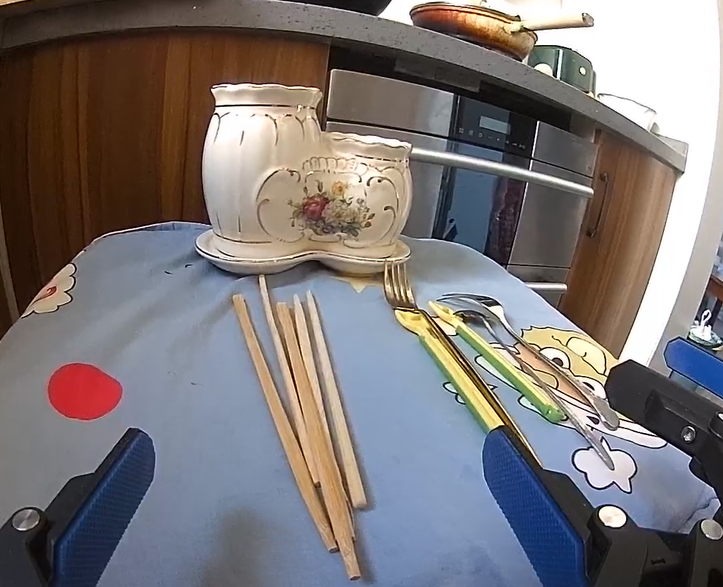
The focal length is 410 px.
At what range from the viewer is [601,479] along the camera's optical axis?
16.2 centimetres

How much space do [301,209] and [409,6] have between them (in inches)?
42.49

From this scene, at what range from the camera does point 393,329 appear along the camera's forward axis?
0.906 feet

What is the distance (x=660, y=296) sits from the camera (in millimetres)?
987

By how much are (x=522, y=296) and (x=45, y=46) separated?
645 mm

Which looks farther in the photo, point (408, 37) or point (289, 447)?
point (408, 37)

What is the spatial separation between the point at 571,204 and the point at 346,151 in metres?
0.654

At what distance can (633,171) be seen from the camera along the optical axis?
31.87 inches

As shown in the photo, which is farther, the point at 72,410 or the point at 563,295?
the point at 563,295

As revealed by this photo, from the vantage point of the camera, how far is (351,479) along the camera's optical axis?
5.74 inches

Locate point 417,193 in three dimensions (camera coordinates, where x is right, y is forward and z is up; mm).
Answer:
(91, 634, 159)

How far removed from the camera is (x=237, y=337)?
0.233 m

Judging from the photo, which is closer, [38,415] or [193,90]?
[38,415]

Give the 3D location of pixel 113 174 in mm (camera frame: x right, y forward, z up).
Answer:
(-324, 454, 166)

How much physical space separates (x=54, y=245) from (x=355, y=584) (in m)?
0.576

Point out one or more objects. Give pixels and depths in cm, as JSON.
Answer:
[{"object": "gold fork", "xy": [426, 330], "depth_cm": 27.2}, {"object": "white ceramic two-cup utensil holder", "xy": [303, 204], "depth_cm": 30.0}, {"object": "blue cartoon cloth", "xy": [160, 363], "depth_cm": 19.4}]

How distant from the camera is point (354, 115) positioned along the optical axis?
1.790 feet

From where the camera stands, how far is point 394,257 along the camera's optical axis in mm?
353
